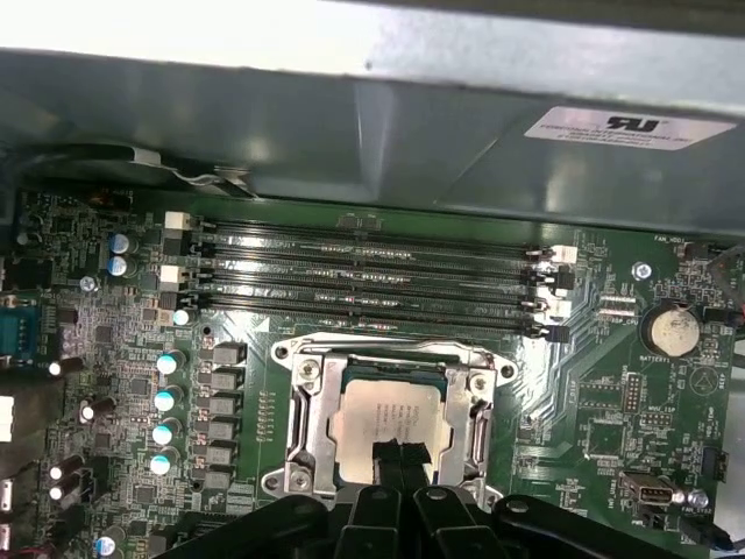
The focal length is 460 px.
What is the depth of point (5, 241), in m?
0.181
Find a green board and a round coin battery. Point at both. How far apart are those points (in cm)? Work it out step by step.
Green board: at (94, 351), depth: about 19.4 cm
Round coin battery: at (666, 332), depth: about 18.9 cm
Gap in the image plane: about 24.0 cm
Depth gap = 19.4 - 18.9 = 0.5 cm
Straight-line distance = sqrt(gap in the image plane^2 + depth gap^2) = sqrt(24.0^2 + 0.5^2) = 24.0 cm
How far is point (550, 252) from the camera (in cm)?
17.9
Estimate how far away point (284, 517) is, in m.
0.103
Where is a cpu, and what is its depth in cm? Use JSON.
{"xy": [387, 415], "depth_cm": 18.8}
